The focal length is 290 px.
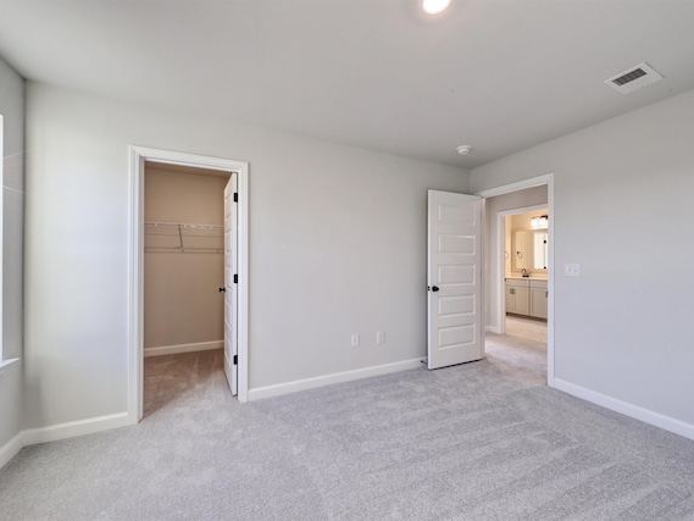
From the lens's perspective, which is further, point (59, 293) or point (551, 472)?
point (59, 293)

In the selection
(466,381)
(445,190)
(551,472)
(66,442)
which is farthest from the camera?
(445,190)

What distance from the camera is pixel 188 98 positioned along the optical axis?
2.21 metres

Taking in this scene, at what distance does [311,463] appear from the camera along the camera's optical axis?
1.82m

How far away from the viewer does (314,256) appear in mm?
2934

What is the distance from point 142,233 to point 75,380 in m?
1.14

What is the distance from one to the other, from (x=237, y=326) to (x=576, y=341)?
3.16 meters

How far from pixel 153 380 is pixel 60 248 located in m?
1.67

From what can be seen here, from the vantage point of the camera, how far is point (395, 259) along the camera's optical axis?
336 centimetres

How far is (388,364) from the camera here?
10.8 ft

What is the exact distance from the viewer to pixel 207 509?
148 centimetres

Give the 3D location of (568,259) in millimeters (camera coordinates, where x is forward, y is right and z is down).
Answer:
(2783, 2129, -11)

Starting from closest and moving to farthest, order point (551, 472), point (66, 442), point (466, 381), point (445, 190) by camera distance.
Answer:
point (551, 472) → point (66, 442) → point (466, 381) → point (445, 190)

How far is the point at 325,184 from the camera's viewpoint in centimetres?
298

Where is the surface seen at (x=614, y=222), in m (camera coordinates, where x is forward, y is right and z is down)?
(2.47, 2.28, -0.32)

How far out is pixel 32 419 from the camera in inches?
79.6

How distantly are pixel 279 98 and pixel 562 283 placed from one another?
304cm

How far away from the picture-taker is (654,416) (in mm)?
2223

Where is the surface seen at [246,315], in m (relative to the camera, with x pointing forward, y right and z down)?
(2.64, -0.90, 0.49)

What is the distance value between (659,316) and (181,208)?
16.9 ft

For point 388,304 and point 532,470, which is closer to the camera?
point 532,470

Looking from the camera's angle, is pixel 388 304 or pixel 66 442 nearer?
pixel 66 442

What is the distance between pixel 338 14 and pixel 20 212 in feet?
7.75
